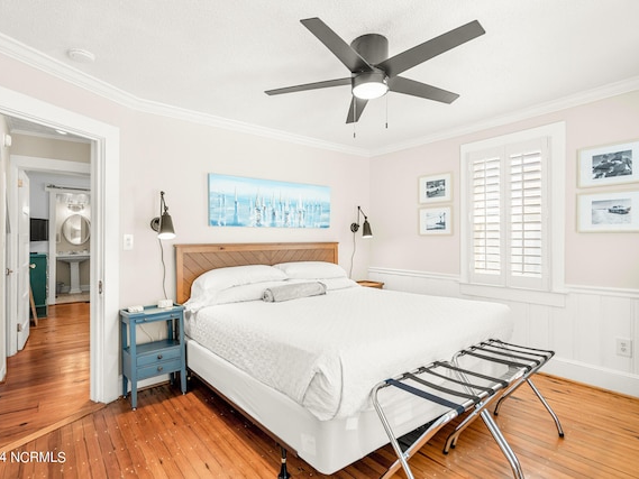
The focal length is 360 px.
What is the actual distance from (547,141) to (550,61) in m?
0.99

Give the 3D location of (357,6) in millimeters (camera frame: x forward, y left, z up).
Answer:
(1884, -200, 1219)

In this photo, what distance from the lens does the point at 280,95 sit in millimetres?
3056

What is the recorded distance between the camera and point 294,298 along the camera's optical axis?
128 inches

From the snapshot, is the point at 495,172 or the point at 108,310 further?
the point at 495,172

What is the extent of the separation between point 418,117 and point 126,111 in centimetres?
268

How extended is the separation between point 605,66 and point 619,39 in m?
0.42

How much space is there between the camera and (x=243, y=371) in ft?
7.78

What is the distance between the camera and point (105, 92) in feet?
9.31

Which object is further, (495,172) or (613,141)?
(495,172)

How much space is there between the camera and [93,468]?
205cm

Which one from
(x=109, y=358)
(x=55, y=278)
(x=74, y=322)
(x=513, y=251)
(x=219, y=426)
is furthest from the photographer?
(x=55, y=278)

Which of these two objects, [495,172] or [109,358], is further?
[495,172]

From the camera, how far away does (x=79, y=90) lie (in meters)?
2.69

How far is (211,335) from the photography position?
274 cm

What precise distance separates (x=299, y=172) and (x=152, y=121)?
1662mm

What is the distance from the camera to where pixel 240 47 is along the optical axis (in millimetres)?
2289

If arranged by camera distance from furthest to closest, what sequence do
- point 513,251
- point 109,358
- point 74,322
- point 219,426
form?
1. point 74,322
2. point 513,251
3. point 109,358
4. point 219,426

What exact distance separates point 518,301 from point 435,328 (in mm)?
1750

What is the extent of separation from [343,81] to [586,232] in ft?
8.23

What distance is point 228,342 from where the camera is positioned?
2.51 meters

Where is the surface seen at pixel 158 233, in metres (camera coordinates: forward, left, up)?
(3.15, 1.39, 0.05)

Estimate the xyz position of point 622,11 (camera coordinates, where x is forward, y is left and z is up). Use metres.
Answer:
(1.93, -1.64, 1.23)
